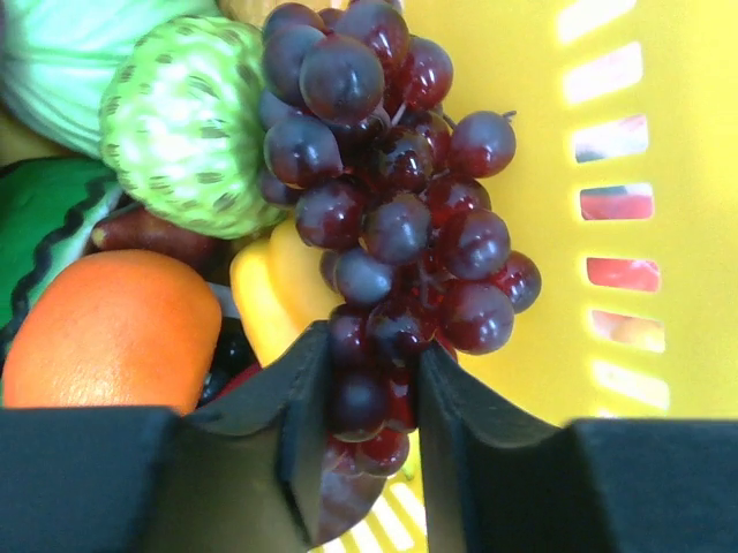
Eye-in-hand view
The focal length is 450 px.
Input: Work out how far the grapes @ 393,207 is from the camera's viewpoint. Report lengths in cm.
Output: 11.2
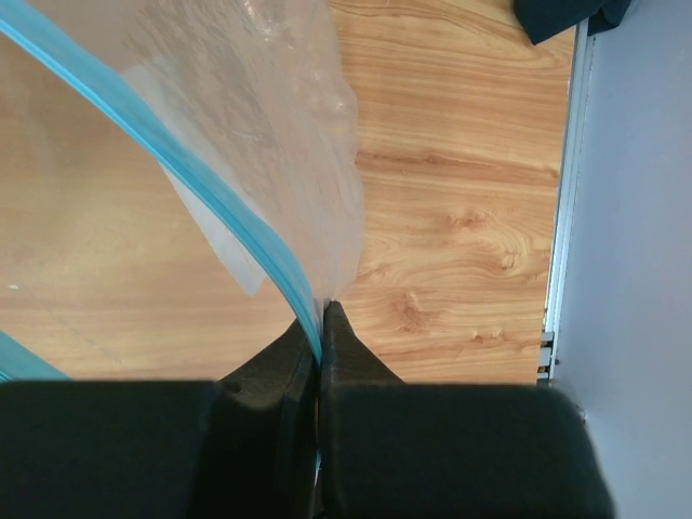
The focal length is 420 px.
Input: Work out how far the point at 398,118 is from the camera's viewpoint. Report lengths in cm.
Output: 37.4
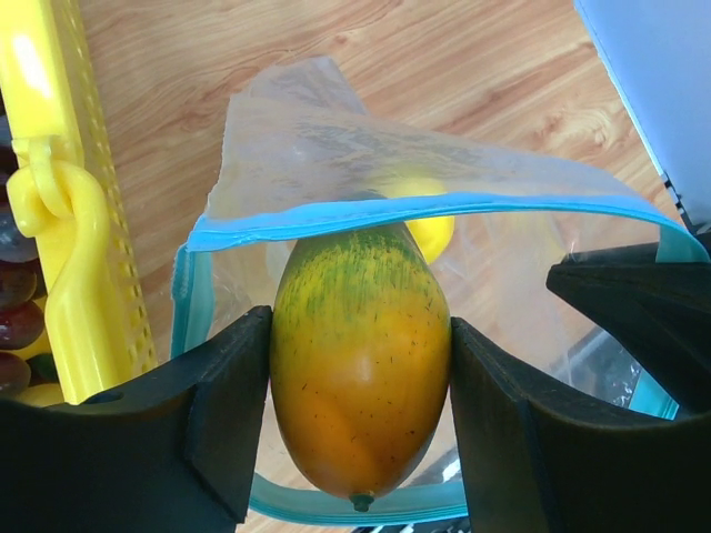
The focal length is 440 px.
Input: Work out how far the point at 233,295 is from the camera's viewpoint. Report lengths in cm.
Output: 35.1
